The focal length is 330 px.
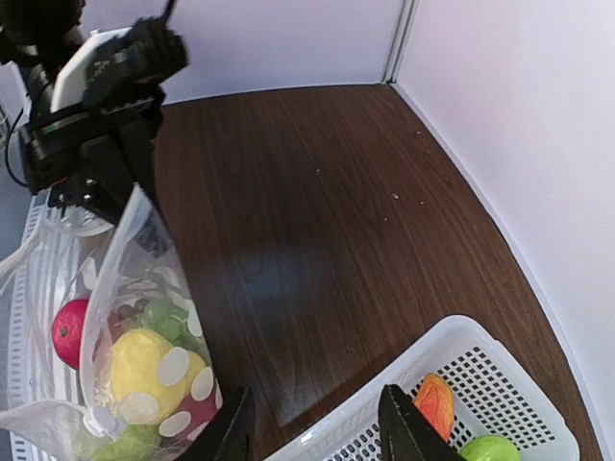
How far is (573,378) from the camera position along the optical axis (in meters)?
0.38

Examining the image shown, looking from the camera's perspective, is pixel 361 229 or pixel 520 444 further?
pixel 361 229

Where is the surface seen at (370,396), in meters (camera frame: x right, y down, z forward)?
(0.052, 0.149, 0.262)

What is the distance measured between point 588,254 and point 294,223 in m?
0.48

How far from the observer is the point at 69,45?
15.3cm

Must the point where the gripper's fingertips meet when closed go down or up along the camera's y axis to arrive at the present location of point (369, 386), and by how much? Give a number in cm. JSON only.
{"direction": "down", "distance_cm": 8.8}

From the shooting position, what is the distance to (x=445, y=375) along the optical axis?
0.35 m

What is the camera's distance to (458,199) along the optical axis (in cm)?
56.3

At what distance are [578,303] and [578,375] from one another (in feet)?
0.41

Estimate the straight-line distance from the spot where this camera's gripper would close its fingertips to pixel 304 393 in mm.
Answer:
294

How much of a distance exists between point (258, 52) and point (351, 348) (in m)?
0.63

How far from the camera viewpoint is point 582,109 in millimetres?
349

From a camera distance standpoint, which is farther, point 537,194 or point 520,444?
point 537,194

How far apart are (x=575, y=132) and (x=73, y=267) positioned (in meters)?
0.79

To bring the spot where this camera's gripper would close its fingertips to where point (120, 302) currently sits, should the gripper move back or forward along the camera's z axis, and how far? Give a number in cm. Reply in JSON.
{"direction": "forward", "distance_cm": 6.0}

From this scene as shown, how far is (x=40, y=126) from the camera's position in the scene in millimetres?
127

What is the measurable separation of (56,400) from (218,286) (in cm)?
28.0

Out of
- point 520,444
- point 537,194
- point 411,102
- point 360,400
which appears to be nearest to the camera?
point 360,400

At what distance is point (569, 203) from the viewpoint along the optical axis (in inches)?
16.14

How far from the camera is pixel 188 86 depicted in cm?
65.3

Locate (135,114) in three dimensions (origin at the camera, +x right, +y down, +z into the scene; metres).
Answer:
(-0.105, -0.068, 0.167)

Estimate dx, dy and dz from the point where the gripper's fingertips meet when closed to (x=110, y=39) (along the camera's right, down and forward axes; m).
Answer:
(-0.085, -0.132, 0.009)

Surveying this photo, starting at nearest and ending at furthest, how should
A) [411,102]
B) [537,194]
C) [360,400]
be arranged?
[360,400]
[537,194]
[411,102]

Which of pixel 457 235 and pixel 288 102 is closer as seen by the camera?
pixel 457 235

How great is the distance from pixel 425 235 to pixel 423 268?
6.1cm

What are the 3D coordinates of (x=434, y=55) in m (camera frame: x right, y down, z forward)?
(0.280, -0.396, 0.637)

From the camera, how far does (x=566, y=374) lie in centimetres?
38.1
